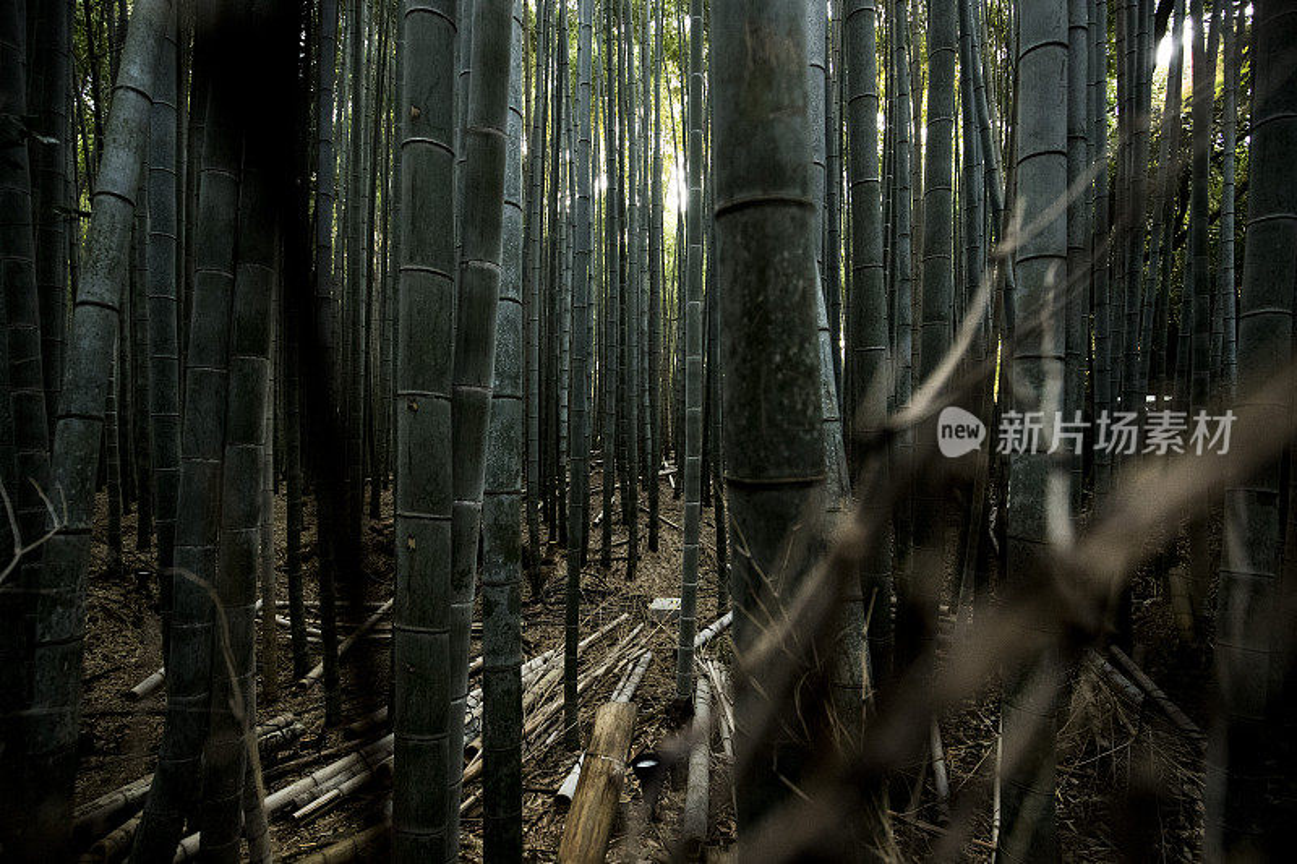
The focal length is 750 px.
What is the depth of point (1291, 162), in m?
1.563
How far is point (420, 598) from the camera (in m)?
1.119
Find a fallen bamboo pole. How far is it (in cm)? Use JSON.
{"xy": [138, 790], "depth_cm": 187.2}
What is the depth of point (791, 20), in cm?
91.8
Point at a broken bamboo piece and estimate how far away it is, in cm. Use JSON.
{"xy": [699, 774], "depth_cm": 222.5}
